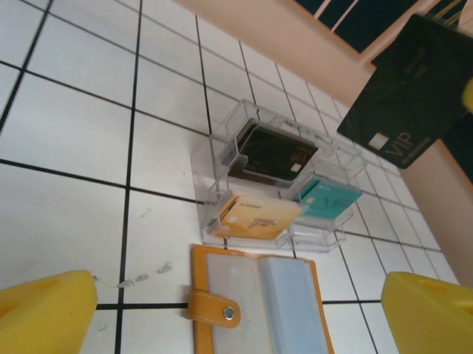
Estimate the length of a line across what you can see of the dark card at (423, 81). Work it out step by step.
Real size ~ 8.0 cm
Endpoints: (382, 157), (452, 30)
Apparent size = sqrt((452 - 382)**2 + (157 - 30)**2) = 145 px
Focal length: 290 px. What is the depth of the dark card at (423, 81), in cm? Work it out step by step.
Depth = focal length * real size / apparent size = 290 * 8.0 / 145 = 16.0 cm
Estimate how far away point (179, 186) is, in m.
0.294
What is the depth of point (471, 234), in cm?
64.6
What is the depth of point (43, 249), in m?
0.195
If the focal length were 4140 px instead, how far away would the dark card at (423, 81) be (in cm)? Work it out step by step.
Depth = focal length * real size / apparent size = 4140 * 8.0 / 145 = 228.4 cm
